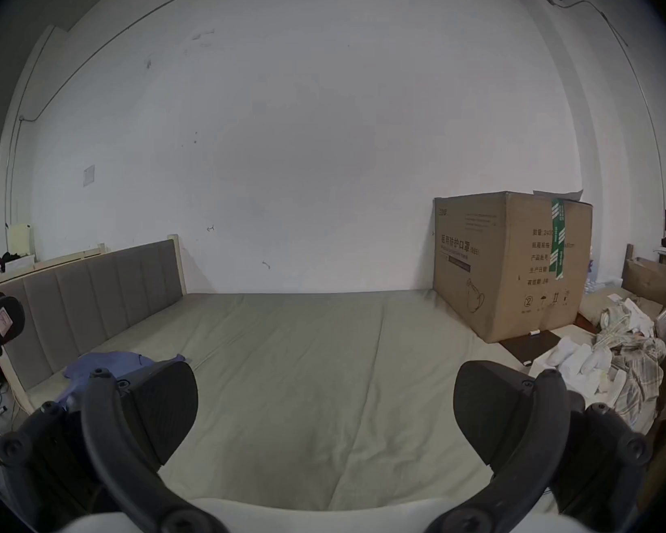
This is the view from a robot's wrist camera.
measured distance the surface at [453, 249] to the surface at [218, 428]: 42 inches
range the surface at [330, 158] to the surface at [311, 233]: 16 inches
range to the surface at [335, 87]: 39 inches
the surface at [467, 149]/the surface at [218, 428] closer to camera: the surface at [218, 428]
est. distance the surface at [248, 269] to the surface at [335, 87]: 45 inches
camera-to-surface at [330, 158] distance: 43 inches
lens-to-surface at [248, 269] distance: 49 inches
